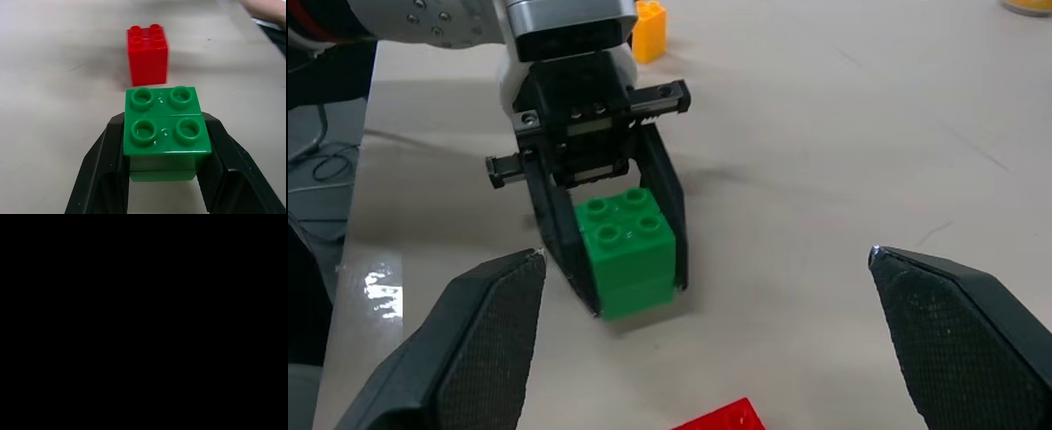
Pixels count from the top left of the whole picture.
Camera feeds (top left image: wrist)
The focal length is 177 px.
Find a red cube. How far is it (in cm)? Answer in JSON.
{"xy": [148, 54], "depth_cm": 13.2}
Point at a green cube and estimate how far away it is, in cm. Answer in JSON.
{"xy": [166, 130], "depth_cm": 6.8}
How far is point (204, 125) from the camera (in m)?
0.07
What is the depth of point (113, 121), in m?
0.08
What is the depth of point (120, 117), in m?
0.08
